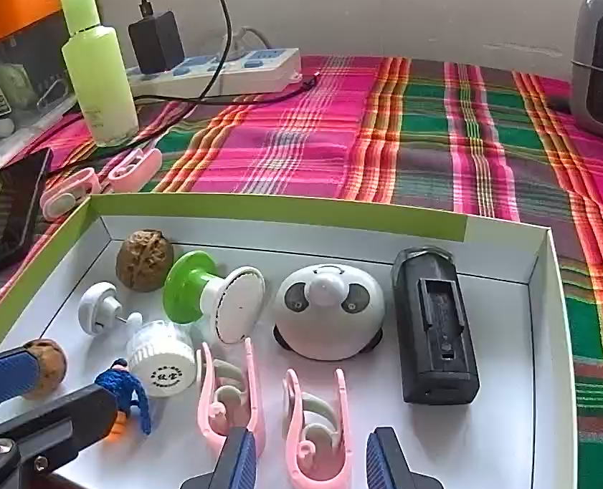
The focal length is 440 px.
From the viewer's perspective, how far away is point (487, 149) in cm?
28.8

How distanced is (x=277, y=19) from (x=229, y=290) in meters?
0.500

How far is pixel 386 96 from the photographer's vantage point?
1.234ft

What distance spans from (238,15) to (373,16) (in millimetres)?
181

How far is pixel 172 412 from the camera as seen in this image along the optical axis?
160mm

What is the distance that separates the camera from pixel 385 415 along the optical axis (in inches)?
5.89

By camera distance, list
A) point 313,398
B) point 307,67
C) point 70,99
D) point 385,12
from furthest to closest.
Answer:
point 70,99
point 385,12
point 307,67
point 313,398

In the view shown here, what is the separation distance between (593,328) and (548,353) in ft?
0.157

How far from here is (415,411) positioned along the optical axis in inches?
5.86

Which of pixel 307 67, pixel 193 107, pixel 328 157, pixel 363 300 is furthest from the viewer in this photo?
pixel 307 67

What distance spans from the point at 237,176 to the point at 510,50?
1.383ft

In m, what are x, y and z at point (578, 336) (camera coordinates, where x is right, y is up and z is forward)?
(0.124, -0.036, 0.165)

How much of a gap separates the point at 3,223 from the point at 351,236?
0.874 ft

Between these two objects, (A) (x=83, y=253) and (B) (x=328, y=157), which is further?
(B) (x=328, y=157)

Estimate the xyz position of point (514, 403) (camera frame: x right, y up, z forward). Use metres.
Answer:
(0.081, -0.057, 0.145)

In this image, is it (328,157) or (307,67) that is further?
(307,67)

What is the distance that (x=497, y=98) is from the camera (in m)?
0.366

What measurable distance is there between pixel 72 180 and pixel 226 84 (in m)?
0.181

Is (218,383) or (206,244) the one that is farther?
(206,244)

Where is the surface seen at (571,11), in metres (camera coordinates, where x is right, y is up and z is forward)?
(0.327, 0.312, 0.420)

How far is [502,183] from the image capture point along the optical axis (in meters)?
0.252

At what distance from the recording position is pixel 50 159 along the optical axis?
0.362m

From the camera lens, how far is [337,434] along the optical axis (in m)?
0.133
